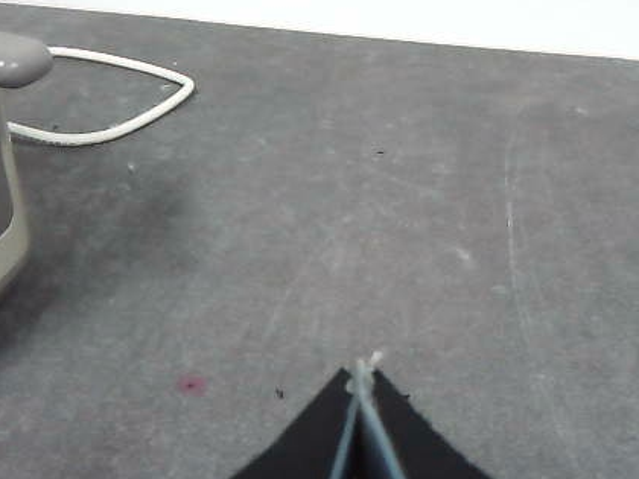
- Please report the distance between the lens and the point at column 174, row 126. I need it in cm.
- about 49.0cm
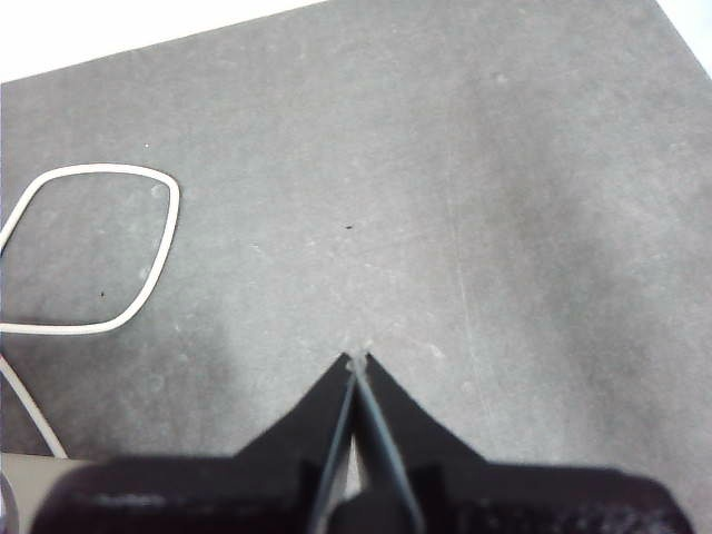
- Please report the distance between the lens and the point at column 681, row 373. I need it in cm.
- about 38.1cm
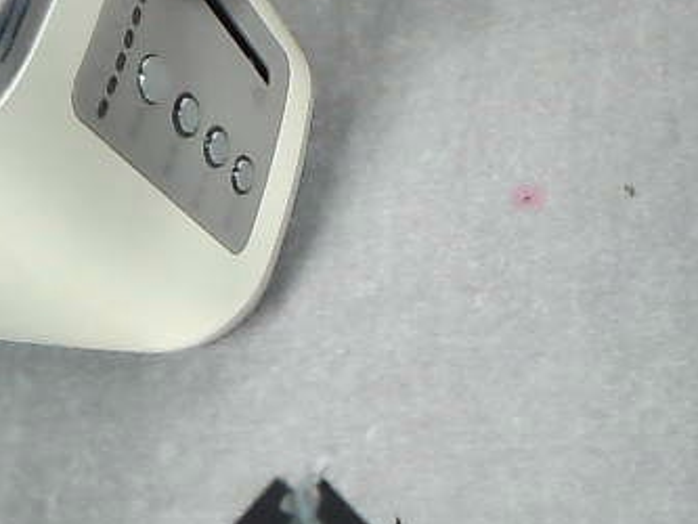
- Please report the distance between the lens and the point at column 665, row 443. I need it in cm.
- about 31.2cm
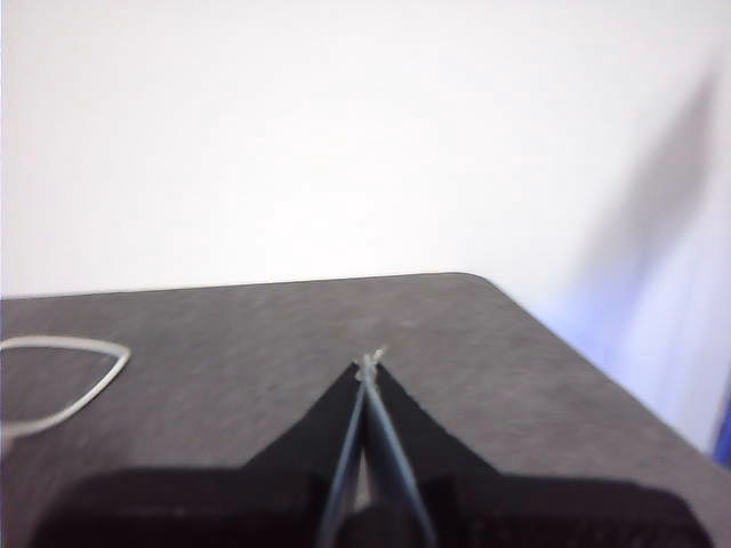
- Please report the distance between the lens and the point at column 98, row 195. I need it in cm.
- about 67.2cm
